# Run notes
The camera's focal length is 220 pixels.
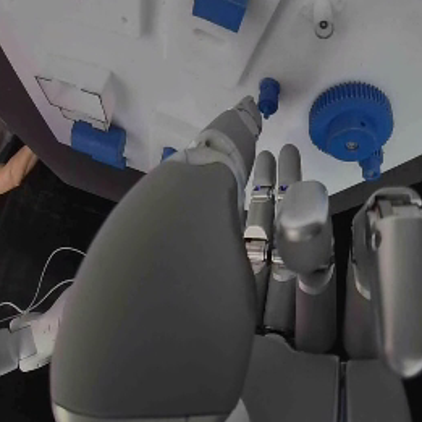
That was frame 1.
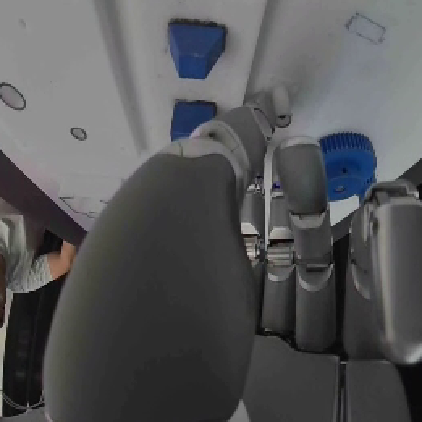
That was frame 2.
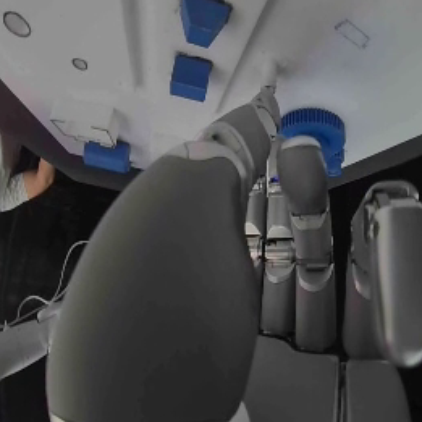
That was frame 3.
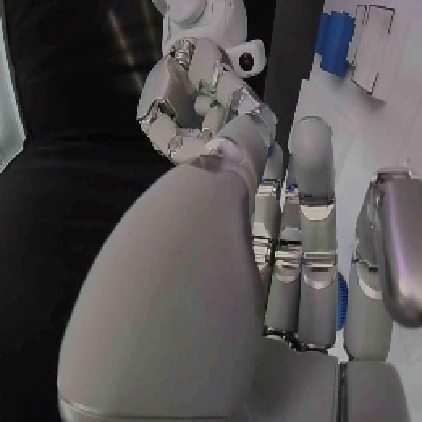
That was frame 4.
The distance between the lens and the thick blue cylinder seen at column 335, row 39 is 19.5 centimetres.
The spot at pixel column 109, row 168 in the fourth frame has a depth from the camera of 115.3 centimetres.
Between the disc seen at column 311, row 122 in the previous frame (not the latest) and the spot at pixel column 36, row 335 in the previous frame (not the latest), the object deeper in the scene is the spot at pixel column 36, row 335 in the previous frame (not the latest).
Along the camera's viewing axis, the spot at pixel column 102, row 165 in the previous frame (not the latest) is 27.2 centimetres out.
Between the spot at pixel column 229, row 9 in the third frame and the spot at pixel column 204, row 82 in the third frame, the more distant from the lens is the spot at pixel column 204, row 82 in the third frame.
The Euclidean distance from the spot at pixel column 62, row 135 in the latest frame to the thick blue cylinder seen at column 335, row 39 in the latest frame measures 169.6 centimetres.
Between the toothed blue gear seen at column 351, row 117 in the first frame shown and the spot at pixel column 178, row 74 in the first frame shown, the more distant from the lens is the spot at pixel column 178, row 74 in the first frame shown.
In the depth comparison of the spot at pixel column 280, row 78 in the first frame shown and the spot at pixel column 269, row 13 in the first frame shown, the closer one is the spot at pixel column 269, row 13 in the first frame shown.
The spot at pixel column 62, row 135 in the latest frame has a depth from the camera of 134.1 centimetres.
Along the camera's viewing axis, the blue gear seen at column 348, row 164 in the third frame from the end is 12.8 centimetres out.
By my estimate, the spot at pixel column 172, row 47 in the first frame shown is 11.6 centimetres from the camera.
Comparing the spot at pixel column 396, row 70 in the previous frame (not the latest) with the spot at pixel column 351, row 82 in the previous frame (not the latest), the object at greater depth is the spot at pixel column 351, row 82 in the previous frame (not the latest).
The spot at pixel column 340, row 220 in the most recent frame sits 23.5 centimetres from the camera.
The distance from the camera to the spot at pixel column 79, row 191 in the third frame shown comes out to 128.8 centimetres.
